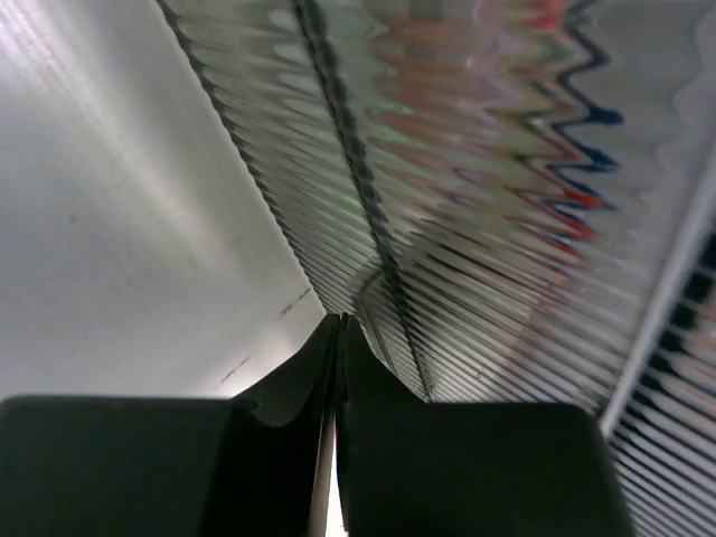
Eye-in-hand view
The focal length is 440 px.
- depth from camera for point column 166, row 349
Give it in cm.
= 13.5
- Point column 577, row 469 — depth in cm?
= 3.0
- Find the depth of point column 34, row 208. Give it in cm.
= 9.5
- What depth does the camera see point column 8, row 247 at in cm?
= 9.5
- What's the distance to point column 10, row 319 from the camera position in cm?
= 10.2
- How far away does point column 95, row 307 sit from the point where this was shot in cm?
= 11.4
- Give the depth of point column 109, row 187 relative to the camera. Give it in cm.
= 10.3
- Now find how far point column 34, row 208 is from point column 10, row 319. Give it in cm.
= 2.8
